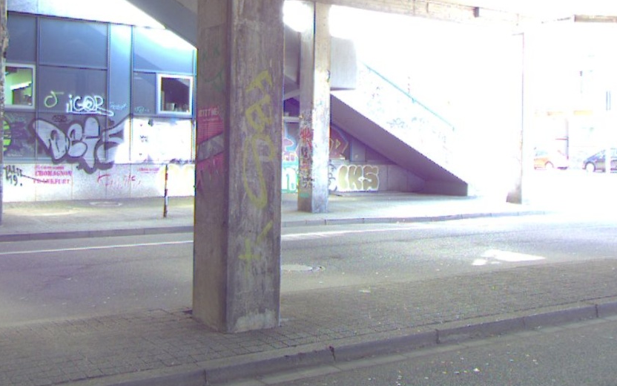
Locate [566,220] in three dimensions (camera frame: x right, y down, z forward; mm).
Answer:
(5007, 495, 15106)

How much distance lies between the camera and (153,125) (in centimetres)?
1760

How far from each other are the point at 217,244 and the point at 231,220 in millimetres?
198

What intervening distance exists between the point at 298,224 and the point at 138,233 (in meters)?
3.16

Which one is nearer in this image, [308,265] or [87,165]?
[308,265]

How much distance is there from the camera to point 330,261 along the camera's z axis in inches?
353

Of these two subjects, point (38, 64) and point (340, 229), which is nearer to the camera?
point (340, 229)

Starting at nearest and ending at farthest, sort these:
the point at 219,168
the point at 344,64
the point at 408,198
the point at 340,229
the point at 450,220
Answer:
the point at 219,168 → the point at 340,229 → the point at 450,220 → the point at 344,64 → the point at 408,198

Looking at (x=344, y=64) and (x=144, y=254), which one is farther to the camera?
(x=344, y=64)

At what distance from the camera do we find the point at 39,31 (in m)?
15.7

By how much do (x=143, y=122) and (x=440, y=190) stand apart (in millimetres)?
8841

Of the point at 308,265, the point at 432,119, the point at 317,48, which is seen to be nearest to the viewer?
the point at 308,265

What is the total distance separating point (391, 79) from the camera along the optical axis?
22423 mm

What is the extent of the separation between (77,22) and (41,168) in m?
3.35

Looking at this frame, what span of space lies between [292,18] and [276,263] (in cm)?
878

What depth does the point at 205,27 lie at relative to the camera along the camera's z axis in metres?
5.26

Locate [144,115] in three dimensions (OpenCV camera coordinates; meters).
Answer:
(-4.04, -1.81, 17.49)

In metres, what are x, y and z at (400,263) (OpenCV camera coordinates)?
(1.06, 0.80, 8.99)

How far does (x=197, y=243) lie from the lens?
538 cm

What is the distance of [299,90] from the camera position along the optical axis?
1612 cm

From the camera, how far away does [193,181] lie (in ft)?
18.0

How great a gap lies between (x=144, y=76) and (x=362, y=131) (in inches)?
262

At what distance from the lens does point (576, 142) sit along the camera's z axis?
181 ft
